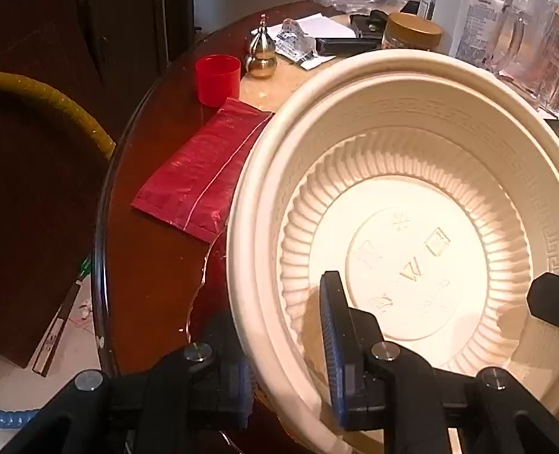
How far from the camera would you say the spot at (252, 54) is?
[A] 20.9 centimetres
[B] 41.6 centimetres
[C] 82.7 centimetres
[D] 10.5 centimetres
[B]
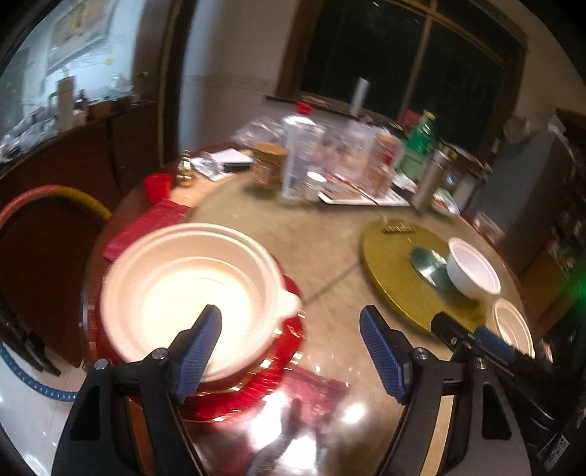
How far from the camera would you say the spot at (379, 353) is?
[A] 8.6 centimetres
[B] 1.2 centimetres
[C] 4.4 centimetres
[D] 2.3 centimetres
[A]
